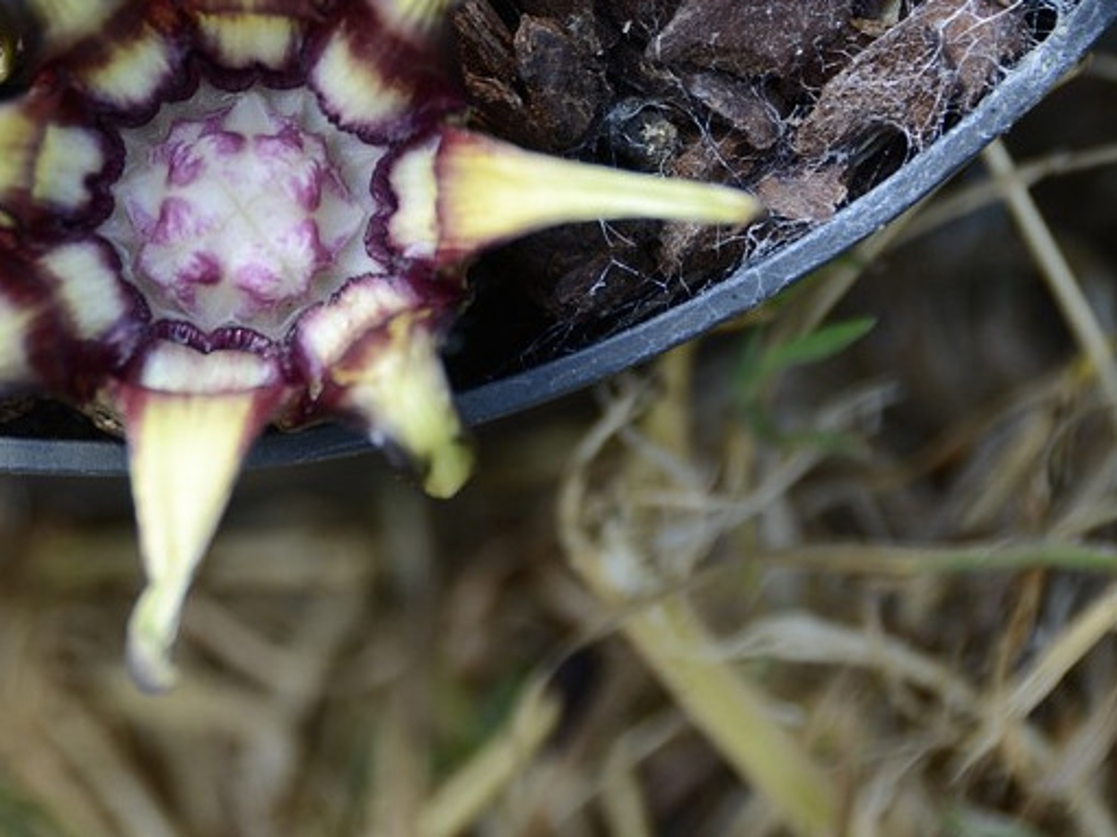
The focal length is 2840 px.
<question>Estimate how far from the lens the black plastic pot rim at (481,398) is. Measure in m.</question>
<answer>Roughly 0.154 meters.</answer>
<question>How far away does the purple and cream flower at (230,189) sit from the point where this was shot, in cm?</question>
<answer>Looks like 15.3 centimeters.</answer>
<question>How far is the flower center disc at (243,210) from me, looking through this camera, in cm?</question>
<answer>Roughly 15.3 centimeters from the viewpoint.</answer>
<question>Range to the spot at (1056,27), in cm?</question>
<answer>15.5 centimeters.</answer>
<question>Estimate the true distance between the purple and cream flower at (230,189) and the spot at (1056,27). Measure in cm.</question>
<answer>About 4.6 centimeters.</answer>
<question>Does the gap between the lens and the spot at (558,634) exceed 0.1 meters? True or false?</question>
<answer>True</answer>
